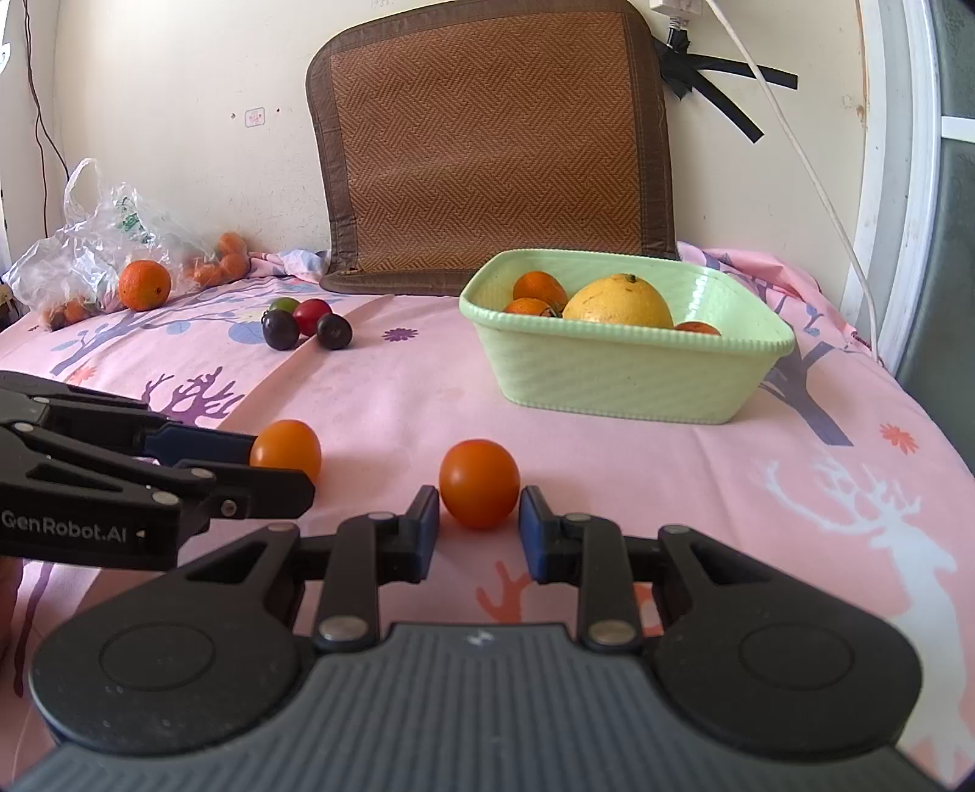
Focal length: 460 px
the depth move for the large yellow citrus to reach the deeper orange tomato at pixel (480,483), relative to the camera, is closer
For the deeper orange tomato at pixel (480,483) to get to the green basket at pixel (628,372), it must be dragged across the image to the right.
Sliding the large yellow citrus over to the deeper orange tomato at pixel (480,483) would move it in the image in this vertical direction: down.
